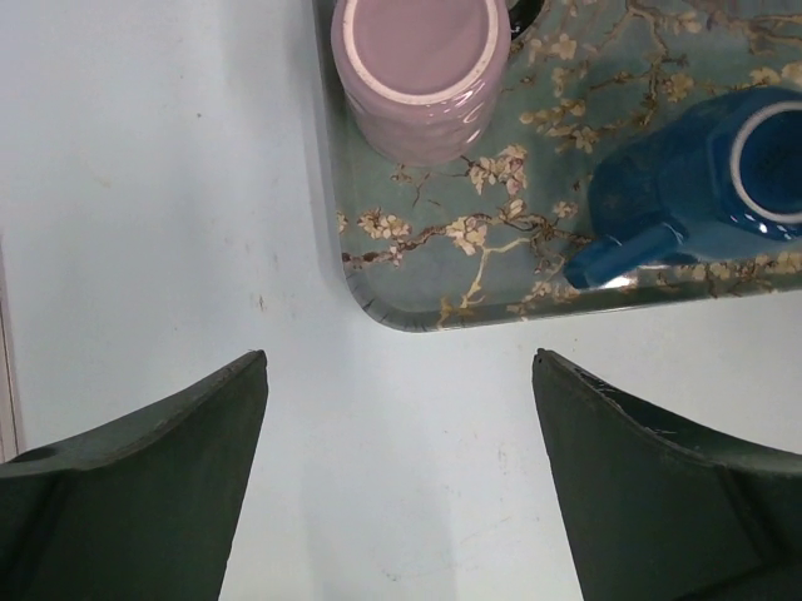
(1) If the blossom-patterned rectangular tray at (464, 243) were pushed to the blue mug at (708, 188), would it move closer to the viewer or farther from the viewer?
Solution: closer
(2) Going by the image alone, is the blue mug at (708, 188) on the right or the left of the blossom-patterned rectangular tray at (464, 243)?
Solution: right
